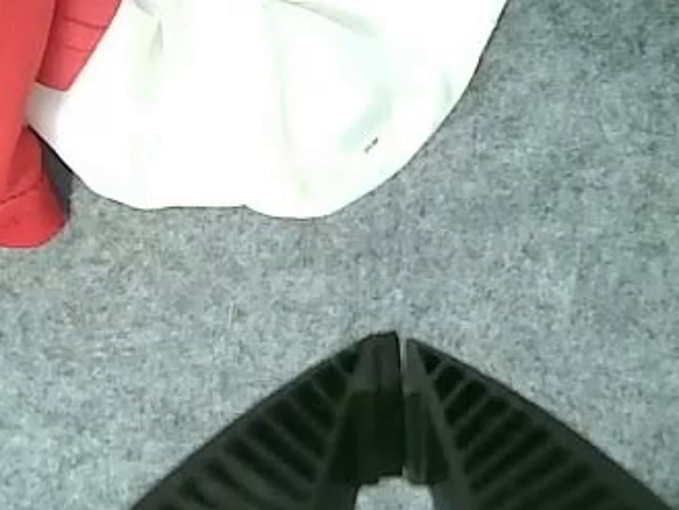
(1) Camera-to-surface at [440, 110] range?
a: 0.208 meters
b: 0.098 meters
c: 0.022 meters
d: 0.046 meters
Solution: a
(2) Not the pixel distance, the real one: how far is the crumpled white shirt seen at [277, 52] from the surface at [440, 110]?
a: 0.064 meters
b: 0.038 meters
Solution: b
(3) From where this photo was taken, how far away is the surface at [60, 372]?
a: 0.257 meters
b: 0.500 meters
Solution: a
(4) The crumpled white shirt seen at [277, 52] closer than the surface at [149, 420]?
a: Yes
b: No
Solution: a
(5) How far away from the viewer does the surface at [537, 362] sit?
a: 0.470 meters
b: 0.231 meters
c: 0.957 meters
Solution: b
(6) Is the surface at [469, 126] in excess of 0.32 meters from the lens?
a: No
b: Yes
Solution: a
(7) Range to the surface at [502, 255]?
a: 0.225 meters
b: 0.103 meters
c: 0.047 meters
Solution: a
